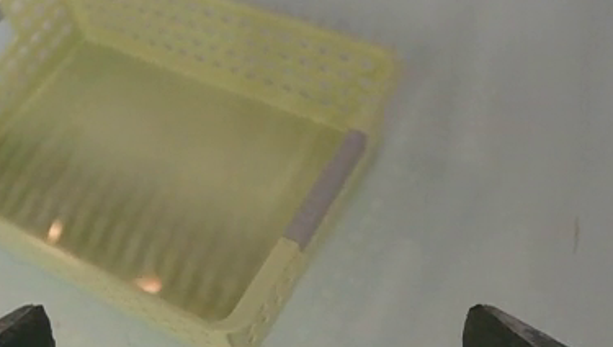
less depth (point (54, 321) vs point (43, 72)): point (54, 321)
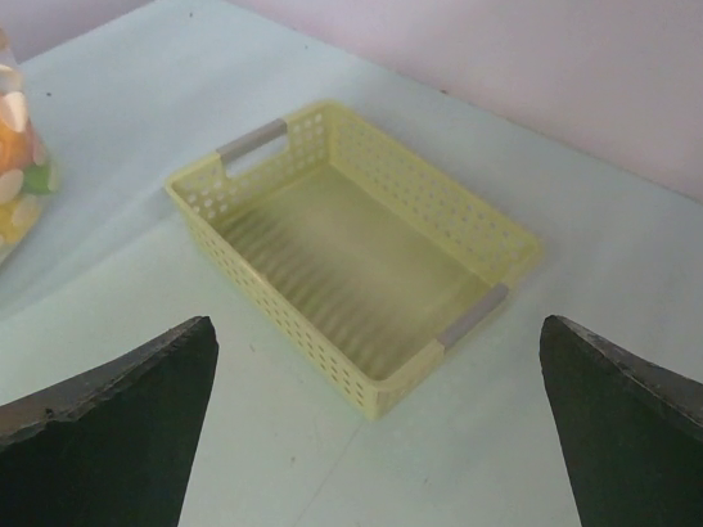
less depth (point (667, 375) vs point (441, 442)): point (667, 375)
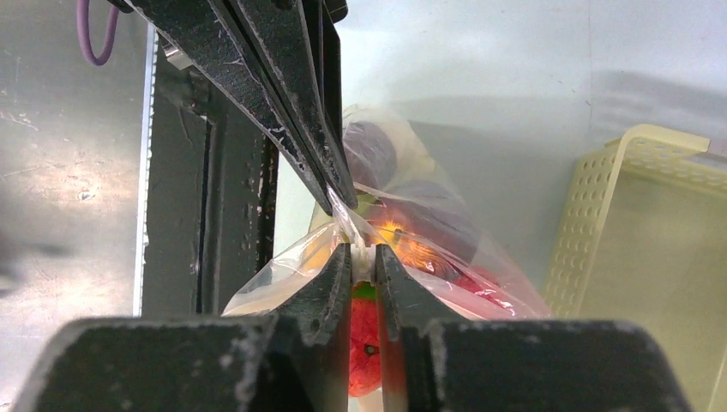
less depth (point (193, 161) vs point (209, 371)): point (209, 371)
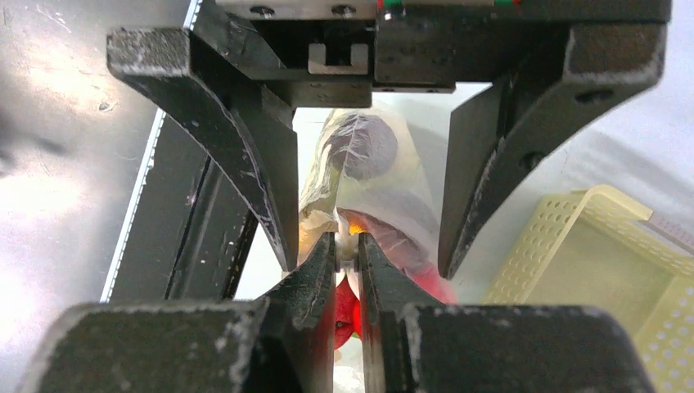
less depth (point (217, 73) vs point (468, 279)): point (217, 73)
